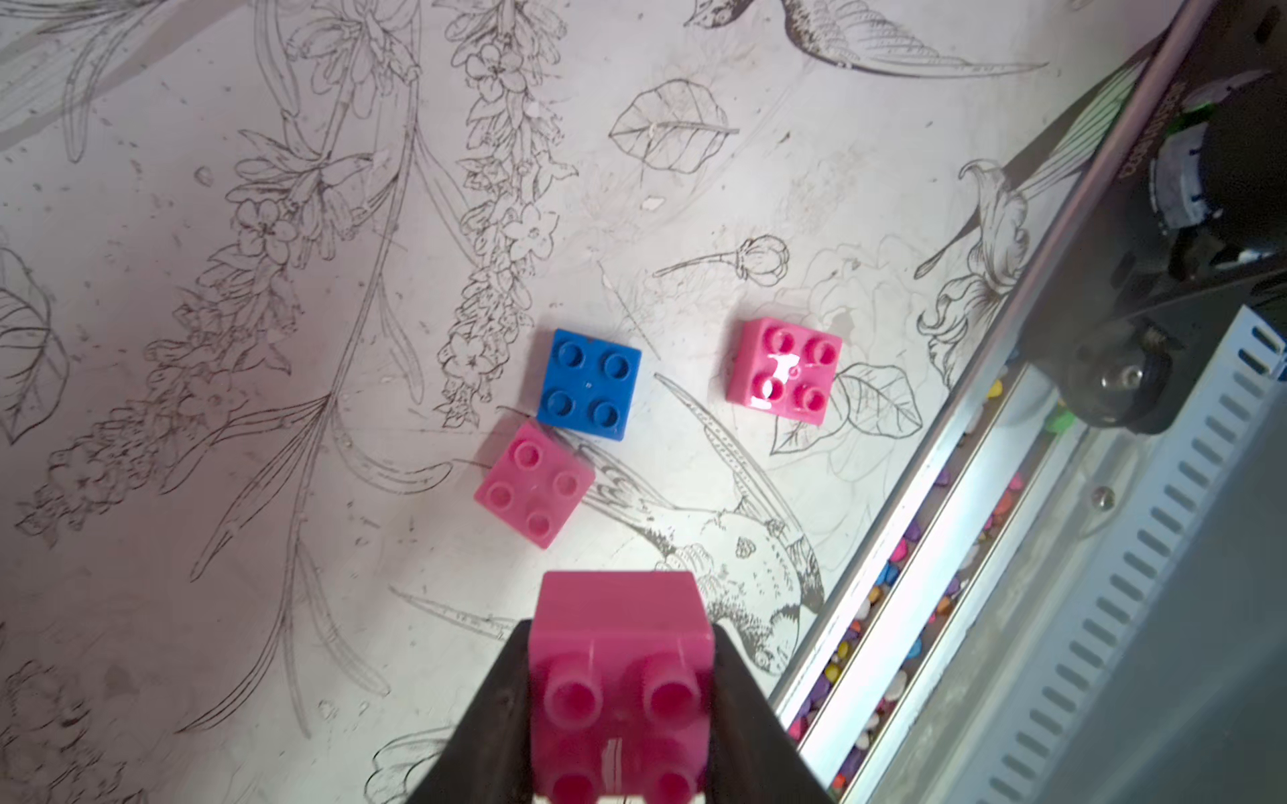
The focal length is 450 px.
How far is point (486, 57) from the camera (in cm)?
16.9
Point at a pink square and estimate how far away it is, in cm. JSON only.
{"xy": [784, 370], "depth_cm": 16.5}
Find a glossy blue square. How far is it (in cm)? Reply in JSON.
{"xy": [592, 370], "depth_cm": 16.0}
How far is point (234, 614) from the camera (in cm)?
17.1
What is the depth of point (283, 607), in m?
0.172
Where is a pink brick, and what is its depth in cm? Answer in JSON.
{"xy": [538, 481], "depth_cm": 16.1}
